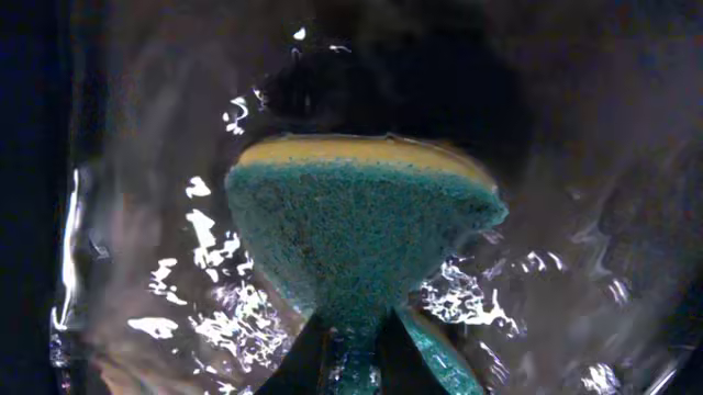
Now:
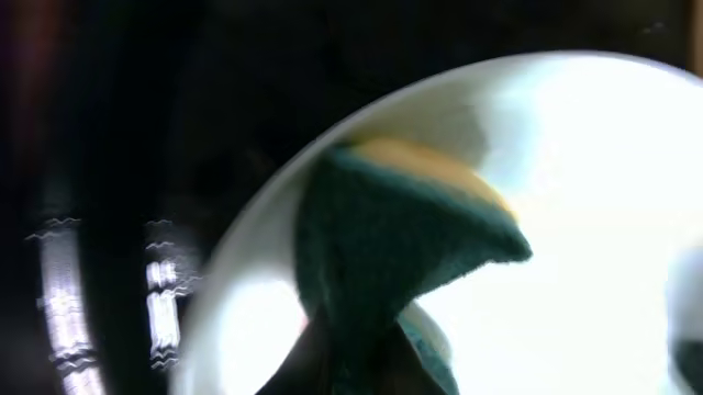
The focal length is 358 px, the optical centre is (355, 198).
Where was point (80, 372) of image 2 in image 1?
out of view
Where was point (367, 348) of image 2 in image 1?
on the gripper
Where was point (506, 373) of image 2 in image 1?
out of view
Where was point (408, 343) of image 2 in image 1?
on the gripper
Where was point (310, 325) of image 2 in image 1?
on the gripper
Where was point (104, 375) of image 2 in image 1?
out of view
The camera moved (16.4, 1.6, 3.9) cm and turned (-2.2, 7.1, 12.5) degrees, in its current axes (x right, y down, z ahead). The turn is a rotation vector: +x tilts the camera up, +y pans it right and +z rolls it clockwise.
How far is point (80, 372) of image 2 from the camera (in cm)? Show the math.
Match in image 1: out of view, so can't triangulate
Depth by eye ≈ 10.2 cm
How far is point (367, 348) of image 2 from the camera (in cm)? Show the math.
Match in image 1: it moves with the camera, so can't triangulate
Depth by eye ≈ 7.5 cm
